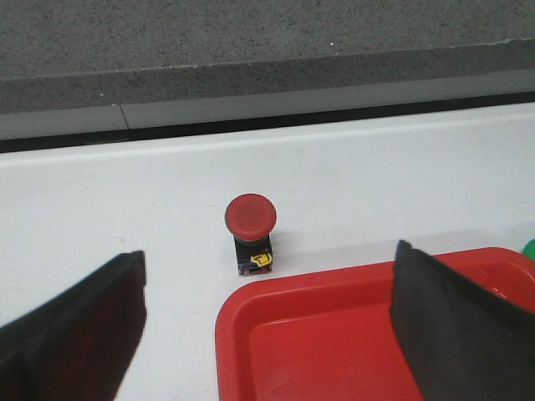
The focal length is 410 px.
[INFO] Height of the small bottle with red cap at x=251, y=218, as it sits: 7 centimetres
